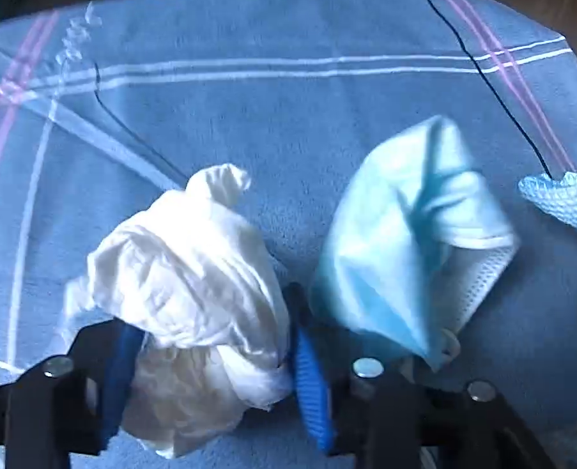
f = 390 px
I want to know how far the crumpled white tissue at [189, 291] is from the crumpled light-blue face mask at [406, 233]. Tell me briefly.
Roughly 2.2 in in a straight line.
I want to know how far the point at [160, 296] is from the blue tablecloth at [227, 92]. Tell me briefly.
Roughly 5.8 in in a straight line.
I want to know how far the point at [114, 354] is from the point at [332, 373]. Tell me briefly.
Roughly 1.9 in in a straight line.
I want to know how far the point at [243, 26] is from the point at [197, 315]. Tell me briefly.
Roughly 8.7 in in a straight line.
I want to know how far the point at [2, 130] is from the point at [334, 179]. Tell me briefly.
Roughly 7.2 in in a straight line.
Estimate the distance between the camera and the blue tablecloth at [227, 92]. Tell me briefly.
It's about 8.0 in away.
